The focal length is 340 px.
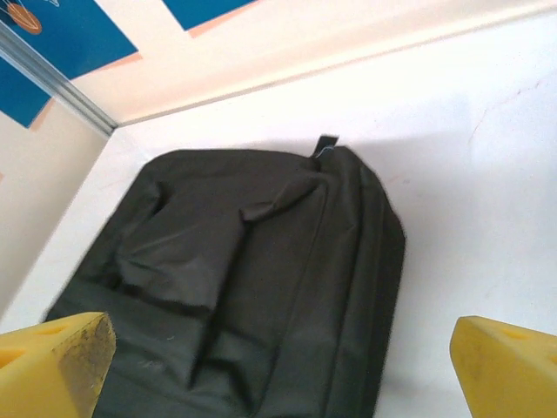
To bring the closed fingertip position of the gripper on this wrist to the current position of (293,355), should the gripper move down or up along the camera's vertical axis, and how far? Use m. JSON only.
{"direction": "down", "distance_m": 0.060}

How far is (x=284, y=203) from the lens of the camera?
10.62 inches

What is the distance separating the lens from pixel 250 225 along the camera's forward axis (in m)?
0.27

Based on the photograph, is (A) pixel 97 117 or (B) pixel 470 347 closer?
(B) pixel 470 347

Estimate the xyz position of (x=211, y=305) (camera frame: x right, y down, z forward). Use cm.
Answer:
(-4.4, 6.6, 23.5)

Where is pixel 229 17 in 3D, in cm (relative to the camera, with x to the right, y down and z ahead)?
(-7.6, -30.7, 54.5)

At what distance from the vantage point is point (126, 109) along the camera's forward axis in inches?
32.13

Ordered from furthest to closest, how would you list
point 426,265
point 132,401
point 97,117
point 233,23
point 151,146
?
point 97,117 > point 151,146 > point 233,23 > point 426,265 > point 132,401

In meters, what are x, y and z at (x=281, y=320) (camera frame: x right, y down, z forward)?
(0.003, 0.076, 0.233)

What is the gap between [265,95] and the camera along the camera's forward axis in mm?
600

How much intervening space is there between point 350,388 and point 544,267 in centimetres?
19.3

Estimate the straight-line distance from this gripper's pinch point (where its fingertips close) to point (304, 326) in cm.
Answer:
14.0

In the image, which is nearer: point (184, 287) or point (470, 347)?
point (470, 347)

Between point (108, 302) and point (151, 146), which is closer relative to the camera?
point (108, 302)

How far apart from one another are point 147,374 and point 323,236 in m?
0.15

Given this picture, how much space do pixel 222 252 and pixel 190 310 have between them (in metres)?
0.05

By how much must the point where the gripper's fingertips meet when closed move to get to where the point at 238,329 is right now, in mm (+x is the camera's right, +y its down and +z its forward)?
(-28, 48, 137)

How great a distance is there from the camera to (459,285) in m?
0.29

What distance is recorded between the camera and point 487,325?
0.08m

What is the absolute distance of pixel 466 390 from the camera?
3.45 inches

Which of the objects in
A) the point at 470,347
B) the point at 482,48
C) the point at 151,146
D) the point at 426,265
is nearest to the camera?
the point at 470,347

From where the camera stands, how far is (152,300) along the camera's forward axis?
257 millimetres

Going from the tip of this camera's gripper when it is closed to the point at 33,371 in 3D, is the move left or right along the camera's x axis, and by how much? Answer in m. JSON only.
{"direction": "left", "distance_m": 0.049}

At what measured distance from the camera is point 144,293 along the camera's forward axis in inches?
10.55

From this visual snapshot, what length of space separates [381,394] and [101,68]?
0.78 m

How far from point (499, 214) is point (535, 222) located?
0.089 ft

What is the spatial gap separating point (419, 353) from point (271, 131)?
14.64 inches
